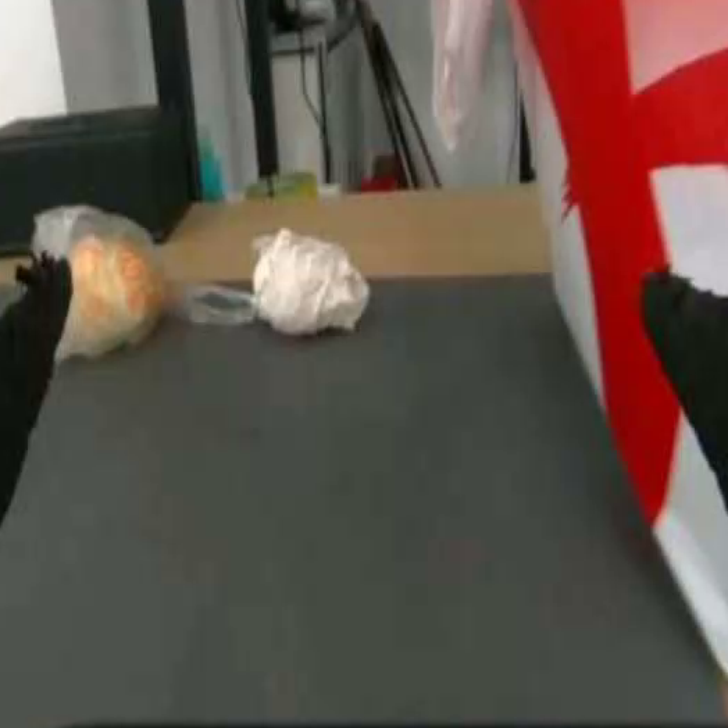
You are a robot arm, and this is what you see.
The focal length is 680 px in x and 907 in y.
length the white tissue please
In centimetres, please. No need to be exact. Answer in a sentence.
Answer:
Judging from the image, the white tissue is about 8 centimetres long.
